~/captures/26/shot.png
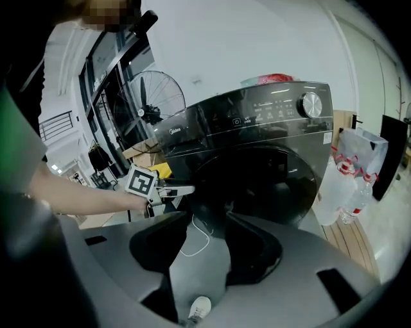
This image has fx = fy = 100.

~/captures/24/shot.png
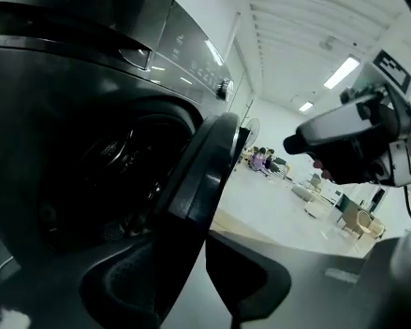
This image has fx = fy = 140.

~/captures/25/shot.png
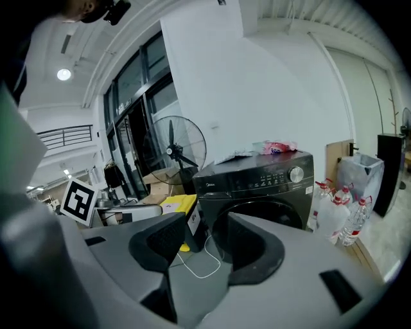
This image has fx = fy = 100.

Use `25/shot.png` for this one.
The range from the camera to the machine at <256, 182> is 14.6 inches.
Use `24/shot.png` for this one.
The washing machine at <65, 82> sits 3.3 inches from the camera.
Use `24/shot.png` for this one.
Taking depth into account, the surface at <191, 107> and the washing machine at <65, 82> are 8.8 inches apart.
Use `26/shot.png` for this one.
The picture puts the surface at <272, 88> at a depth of 6.2 inches.
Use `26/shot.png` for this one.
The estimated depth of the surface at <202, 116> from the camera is 9.3 inches.
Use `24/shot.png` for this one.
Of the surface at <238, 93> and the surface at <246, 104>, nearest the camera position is the surface at <238, 93>.
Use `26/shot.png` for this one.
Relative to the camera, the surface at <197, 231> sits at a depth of 29.4 inches.
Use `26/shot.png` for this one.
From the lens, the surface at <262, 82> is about 10.9 inches away.
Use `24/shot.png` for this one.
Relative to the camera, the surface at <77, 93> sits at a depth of 3.9 inches.
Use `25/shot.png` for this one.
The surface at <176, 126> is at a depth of 38.9 inches.
